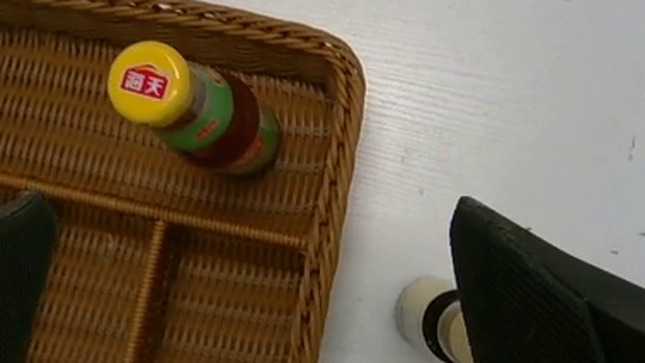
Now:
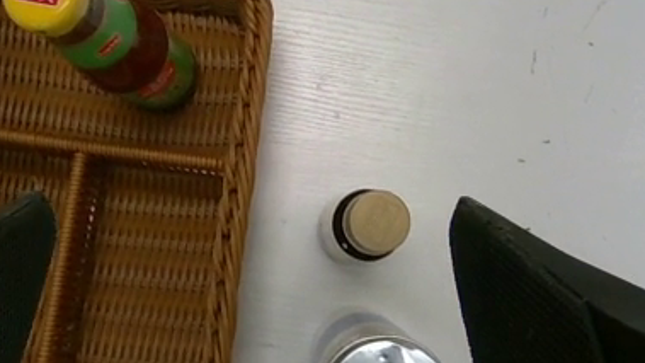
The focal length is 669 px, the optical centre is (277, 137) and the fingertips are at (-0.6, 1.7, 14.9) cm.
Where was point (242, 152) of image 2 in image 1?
[326, 232]
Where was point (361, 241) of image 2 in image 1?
[453, 351]
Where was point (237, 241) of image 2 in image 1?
[316, 324]
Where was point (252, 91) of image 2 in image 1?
[340, 168]
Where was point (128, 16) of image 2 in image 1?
[226, 98]
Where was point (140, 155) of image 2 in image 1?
[221, 228]
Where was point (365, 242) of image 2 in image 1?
[455, 353]
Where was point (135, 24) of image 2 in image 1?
[231, 106]
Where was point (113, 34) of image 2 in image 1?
[211, 120]
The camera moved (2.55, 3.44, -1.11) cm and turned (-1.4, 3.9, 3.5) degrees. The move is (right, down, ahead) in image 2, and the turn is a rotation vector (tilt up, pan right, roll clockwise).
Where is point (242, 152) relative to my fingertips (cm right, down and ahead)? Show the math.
In image 1: (326, 232)
Lens distortion: small
With the camera's turn undone = (326, 232) rotated by (1.4, -3.9, -3.5) degrees = (285, 213)
Disparity in y = 213 − 152 = 61 px
Pixels from centre = 213 − 137 = 76 px
Depth = (focal length × move down − pixels from centre × move ahead) / disparity = (669 × 3.44 − 76 × (-1.11)) / 61 = (2301.36 − (-84.36)) / 61 = 2385.72 / 61 = 39.1 cm
Right of the camera = (x − centre x) × depth / focal length = (242 − 277) × 39.1 / 669 = -2.0 cm
Down from the camera = (y − centre y) × depth / focal length = (152 − 137) × 39.1 / 669 = 0.9 cm
From the fingertips = (right, down, depth) − fingertips = (-2.0, 0.9, 39.1) − (-0.6, 1.7, 14.9) = (-1.4, -0.8, 24.2) cm
Between the fingers? no
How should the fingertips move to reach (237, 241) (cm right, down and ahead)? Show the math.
In image 1: (316, 324)
Lens distortion: small
With the camera's turn undone = (316, 324) rotated by (1.4, -3.9, -3.5) degrees = (281, 305)
Disparity in y = 305 − 241 = 64 px
Pixels from centre = 305 − 137 = 168 px
Depth = (focal length × move down − pixels from centre × move ahead) / disparity = (669 × 3.44 − 168 × (-1.11)) / 64 = (2301.36 − (-186.48)) / 64 = 2487.84 / 64 = 38.9 cm
Right of the camera = (x − centre x) × depth / focal length = (237 − 277) × 38.9 / 669 = -2.3 cm
Down from the camera = (y − centre y) × depth / focal length = (241 − 137) × 38.9 / 669 = 6.0 cm
From the fingertips = (right, down, depth) − fingertips = (-2.3, 6.0, 38.9) − (-0.6, 1.7, 14.9) = (-1.7, 4.3, 24.0) cm
Between the fingers? no
